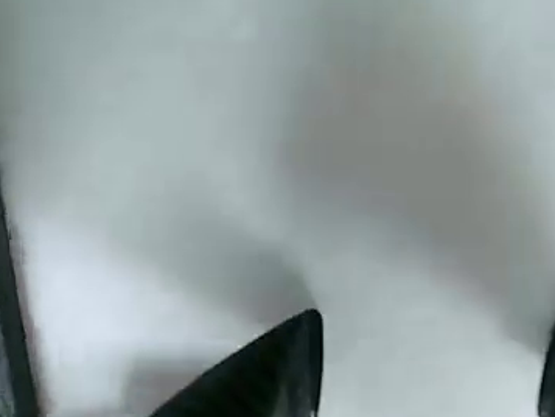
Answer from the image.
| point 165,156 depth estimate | 13 cm. |
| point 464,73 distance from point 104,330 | 9 cm. |
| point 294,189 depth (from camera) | 13 cm. |
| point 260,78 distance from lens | 12 cm. |
